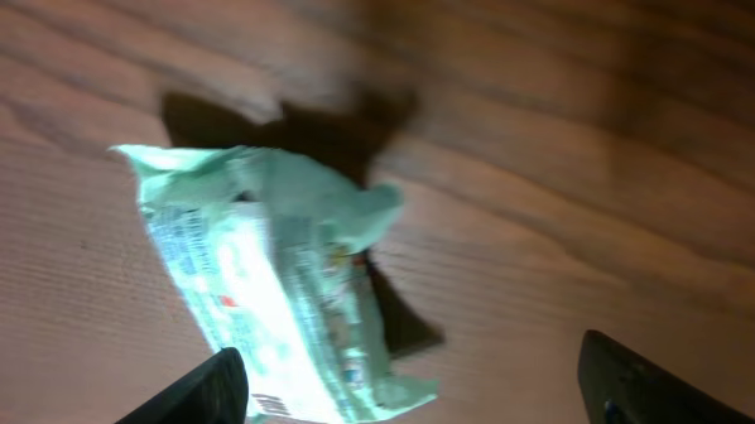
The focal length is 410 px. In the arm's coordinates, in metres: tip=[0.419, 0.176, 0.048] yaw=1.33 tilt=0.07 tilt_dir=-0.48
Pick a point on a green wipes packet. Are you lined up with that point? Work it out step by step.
Green wipes packet: at (261, 222)
Going straight down, the gripper lands at: (403, 246)
Offset right in the image ≈ -0.035 m
Offset up in the image ≈ 0.026 m
Image right, in the arm's axes = (cos(yaw), sin(yaw)) = (cos(1.33), sin(1.33)) = (0.238, 0.971)
Image up, in the arm's axes = (-sin(yaw), cos(yaw)) = (-0.971, 0.238)
Move = offset right × image right + offset up × image up = -0.035 × (0.238, 0.971) + 0.026 × (-0.971, 0.238) = (-0.034, -0.028) m
New position = tip + move = (0.419, 0.176) + (-0.034, -0.028) = (0.385, 0.148) m
Distance to move = √((-0.034)² + (-0.028)²) = 0.044 m
Lined up (within 0.02 m)? 0.044 ≥ 0.02, so no
